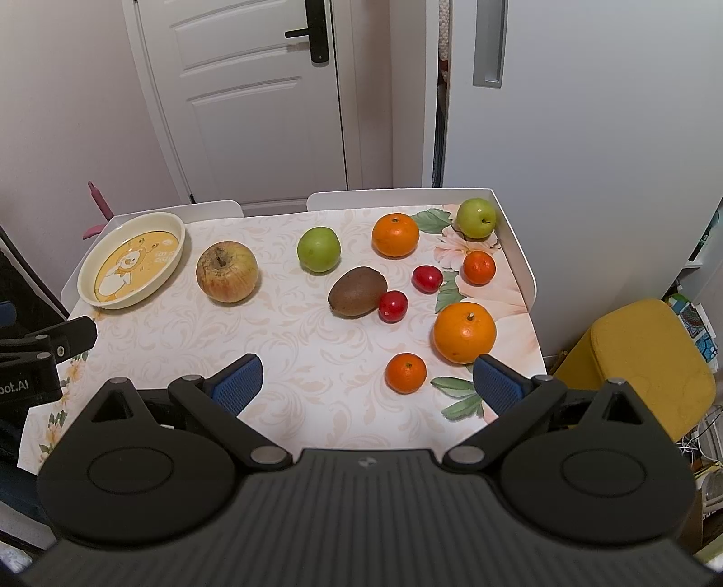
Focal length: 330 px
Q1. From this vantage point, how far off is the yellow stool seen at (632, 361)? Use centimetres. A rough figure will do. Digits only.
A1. 61

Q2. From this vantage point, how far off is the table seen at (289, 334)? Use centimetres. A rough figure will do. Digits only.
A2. 35

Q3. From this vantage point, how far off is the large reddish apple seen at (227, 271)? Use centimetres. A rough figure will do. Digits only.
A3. 35

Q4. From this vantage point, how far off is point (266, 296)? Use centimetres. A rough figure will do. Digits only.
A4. 39

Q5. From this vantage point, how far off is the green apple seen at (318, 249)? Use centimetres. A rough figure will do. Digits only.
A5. 38

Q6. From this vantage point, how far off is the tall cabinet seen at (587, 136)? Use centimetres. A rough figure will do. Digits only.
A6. 46

